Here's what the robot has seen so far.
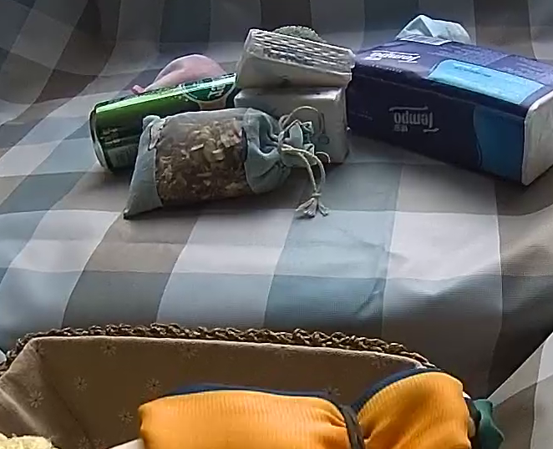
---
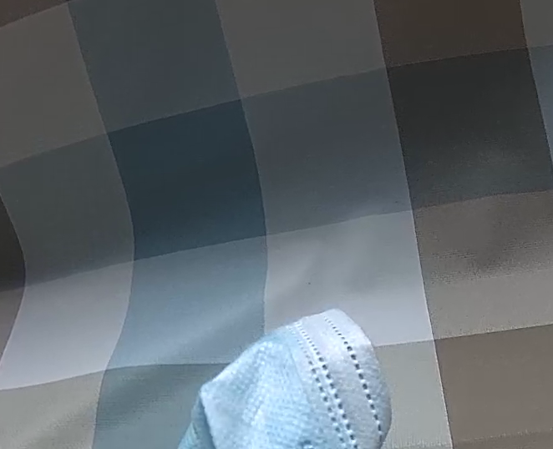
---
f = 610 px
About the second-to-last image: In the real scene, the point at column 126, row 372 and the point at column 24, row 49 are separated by 551 millimetres, point to point.
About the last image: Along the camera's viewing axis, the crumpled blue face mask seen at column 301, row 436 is 107 millimetres out.
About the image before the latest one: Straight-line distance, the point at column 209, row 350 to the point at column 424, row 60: 257 millimetres.
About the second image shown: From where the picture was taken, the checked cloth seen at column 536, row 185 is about 244 millimetres away.
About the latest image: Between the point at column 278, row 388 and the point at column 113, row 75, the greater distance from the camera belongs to the point at column 113, row 75.
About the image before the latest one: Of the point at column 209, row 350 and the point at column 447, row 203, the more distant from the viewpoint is the point at column 447, row 203.
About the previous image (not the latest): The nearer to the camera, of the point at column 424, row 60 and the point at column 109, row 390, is the point at column 109, row 390.
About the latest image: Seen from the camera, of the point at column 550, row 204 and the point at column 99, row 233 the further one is the point at column 99, row 233.
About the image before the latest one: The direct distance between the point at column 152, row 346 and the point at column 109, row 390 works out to 42 millimetres.
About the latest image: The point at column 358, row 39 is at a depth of 249 millimetres.
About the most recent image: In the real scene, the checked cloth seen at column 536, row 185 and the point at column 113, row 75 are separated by 183 millimetres, point to point.
